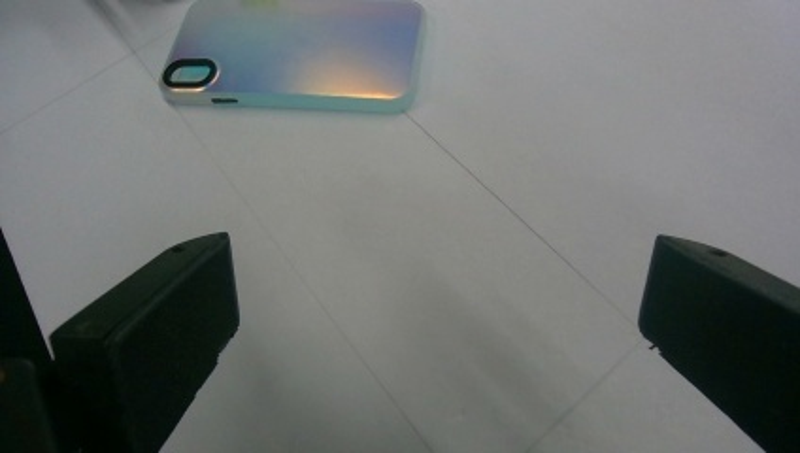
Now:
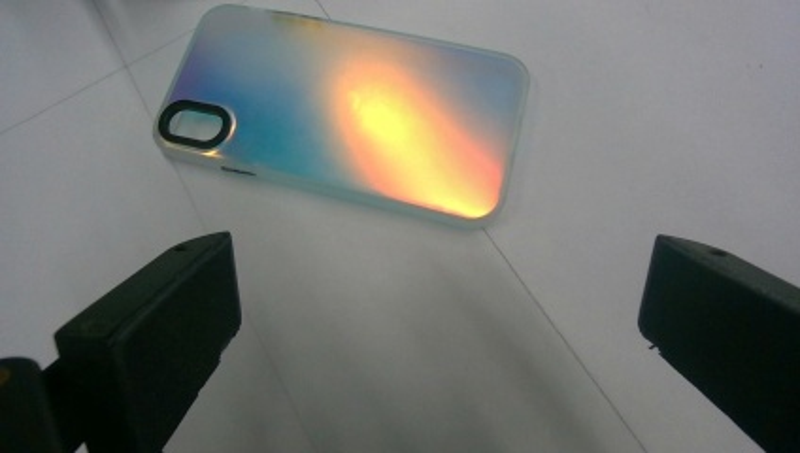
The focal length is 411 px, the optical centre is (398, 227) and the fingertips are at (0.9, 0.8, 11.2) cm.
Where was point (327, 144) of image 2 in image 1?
[286, 70]
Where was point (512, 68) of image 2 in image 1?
[413, 9]
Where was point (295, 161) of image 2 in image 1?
[265, 85]
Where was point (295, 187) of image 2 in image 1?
[268, 107]
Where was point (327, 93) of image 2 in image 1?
[283, 40]
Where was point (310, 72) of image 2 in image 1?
[270, 30]
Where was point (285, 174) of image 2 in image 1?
[259, 94]
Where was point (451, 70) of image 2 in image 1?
[369, 15]
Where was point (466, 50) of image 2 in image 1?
[381, 3]
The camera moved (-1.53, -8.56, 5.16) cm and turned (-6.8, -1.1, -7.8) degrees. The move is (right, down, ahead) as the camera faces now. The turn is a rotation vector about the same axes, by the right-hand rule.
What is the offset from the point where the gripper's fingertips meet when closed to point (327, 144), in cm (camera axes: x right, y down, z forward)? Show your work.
Match in image 1: (286, 70)
Lens distortion: small
With the camera's turn undone = (286, 70) rotated by (6.8, 1.1, 7.8) degrees = (315, -2)
Shift in y = -2 - 144 = -146 px
Pixels from centre = -2 - 227 = -229 px
Depth = (focal length * move down - pixels from centre * move ahead) / shift = (411 * (-8.56) - (-229) * 5.16) / (-146) = (-3518.16 - (-1181.64)) / (-146) = -2336.52 / (-146) = 16.0 cm
Right of the camera = (x - centre x) * depth / focal length = (327 - 398) * 16.0 / 411 = -2.8 cm
Down from the camera = (y - centre y) * depth / focal length = (144 - 227) * 16.0 / 411 = -3.2 cm
Offset = (right, down, depth) - fingertips = (-2.8, -3.2, 16.0) - (0.9, 0.8, 11.2) = (-3.7, -4.0, 4.8) cm
Between the fingers? no
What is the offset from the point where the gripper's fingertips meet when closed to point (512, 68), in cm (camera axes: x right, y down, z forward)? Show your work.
Match in image 1: (413, 9)
Lens distortion: small
With the camera's turn undone = (413, 9) rotated by (6.8, 1.1, 7.8) degrees = (458, -53)
Shift in y = -53 - 68 = -121 px
Pixels from centre = -53 - 227 = -280 px
Depth = (focal length * move down - pixels from centre * move ahead) / shift = (411 * (-8.56) - (-280) * 5.16) / (-121) = (-3518.16 - (-1444.8)) / (-121) = -2073.36 / (-121) = 17.1 cm
Right of the camera = (x - centre x) * depth / focal length = (512 - 398) * 17.1 / 411 = 4.7 cm
Down from the camera = (y - centre y) * depth / focal length = (68 - 227) * 17.1 / 411 = -6.6 cm
Offset = (right, down, depth) - fingertips = (4.7, -6.6, 17.1) - (0.9, 0.8, 11.2) = (3.8, -7.4, 5.9) cm
Between the fingers? no
